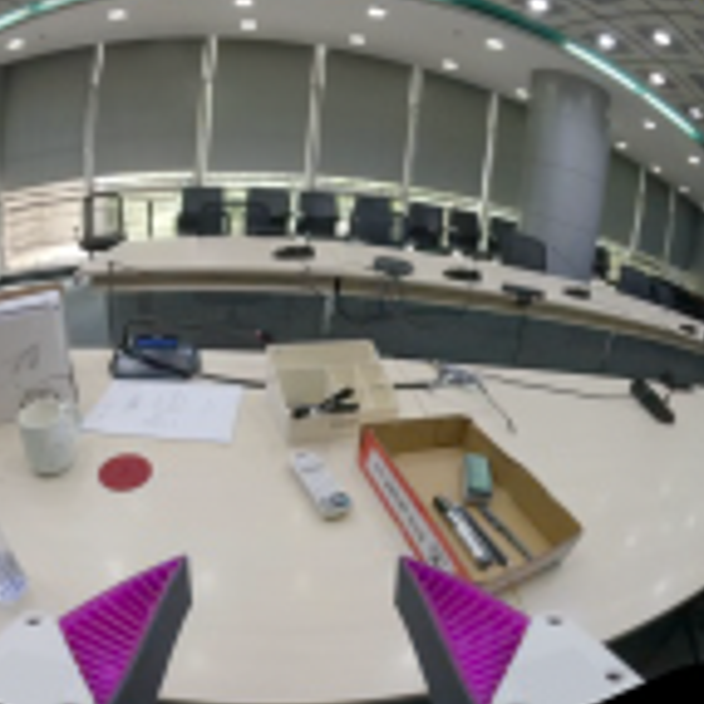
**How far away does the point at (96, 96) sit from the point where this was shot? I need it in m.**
3.783 metres

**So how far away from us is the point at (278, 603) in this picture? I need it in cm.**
43.6 centimetres

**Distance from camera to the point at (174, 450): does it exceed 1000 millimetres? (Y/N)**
N

